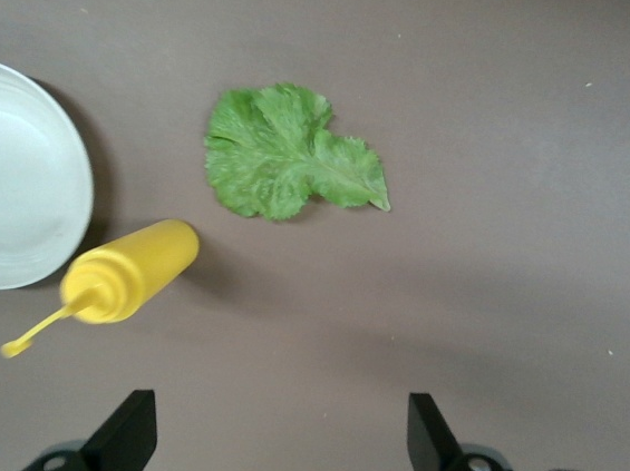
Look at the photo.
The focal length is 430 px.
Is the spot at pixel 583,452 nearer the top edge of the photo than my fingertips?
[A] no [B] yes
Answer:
A
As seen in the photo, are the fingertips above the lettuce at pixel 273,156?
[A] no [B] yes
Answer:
A
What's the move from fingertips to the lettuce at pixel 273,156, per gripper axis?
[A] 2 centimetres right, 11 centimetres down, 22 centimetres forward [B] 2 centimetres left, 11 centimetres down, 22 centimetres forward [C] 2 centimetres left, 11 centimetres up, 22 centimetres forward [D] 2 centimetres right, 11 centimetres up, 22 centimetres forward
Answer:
C
